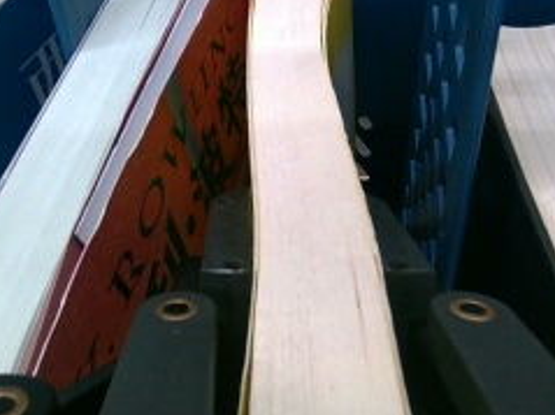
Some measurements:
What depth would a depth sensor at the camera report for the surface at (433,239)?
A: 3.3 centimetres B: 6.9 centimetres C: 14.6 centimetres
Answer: C
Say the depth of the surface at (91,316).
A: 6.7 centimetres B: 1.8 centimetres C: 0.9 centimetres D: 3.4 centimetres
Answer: A
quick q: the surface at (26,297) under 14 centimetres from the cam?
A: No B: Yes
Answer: B
